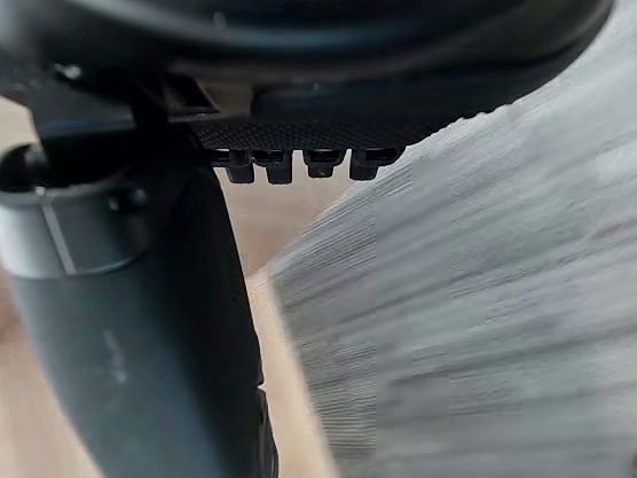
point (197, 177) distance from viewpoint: 56 millimetres
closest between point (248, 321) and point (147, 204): Point (147, 204)
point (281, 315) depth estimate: 813 millimetres
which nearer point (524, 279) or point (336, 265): Point (524, 279)
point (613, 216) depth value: 483 millimetres
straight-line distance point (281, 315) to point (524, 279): 501 millimetres
